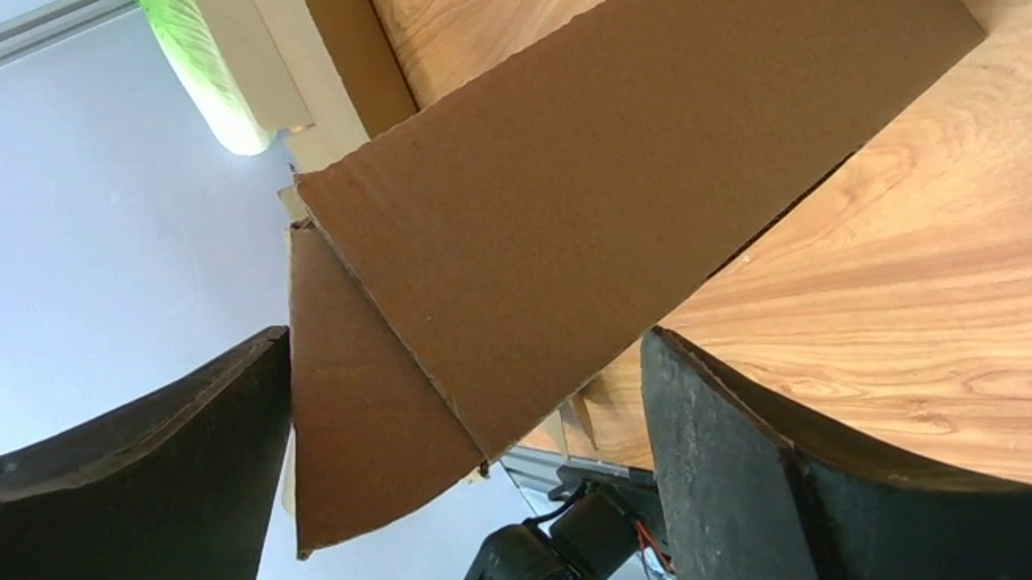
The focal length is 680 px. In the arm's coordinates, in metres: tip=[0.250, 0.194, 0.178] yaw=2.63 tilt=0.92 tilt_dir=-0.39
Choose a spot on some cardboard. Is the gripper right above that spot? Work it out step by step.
Cardboard: at (541, 212)
Going straight down, the gripper lands at: (884, 42)
Offset right in the picture ~ 0.002 m
Offset up in the picture ~ 0.030 m, after correcting for the viewing angle (in raw pixels, the point is below the landing spot)
Picture right, in the arm's axes = (cos(yaw), sin(yaw)) = (cos(2.63), sin(2.63)) = (-0.872, 0.490)
Picture up, in the arm's axes = (-sin(yaw), cos(yaw)) = (-0.490, -0.872)
Move = offset right * picture right + offset up * picture up = 0.002 * (-0.872, 0.490) + 0.030 * (-0.490, -0.872) = (-0.016, -0.025) m
Target = tip + move = (0.250, 0.194) + (-0.016, -0.025) = (0.234, 0.169) m
Length of the move = sqrt((-0.016)**2 + (-0.025)**2) = 0.030 m
Lined up (within 0.02 m)? 0.030 >= 0.02, so no
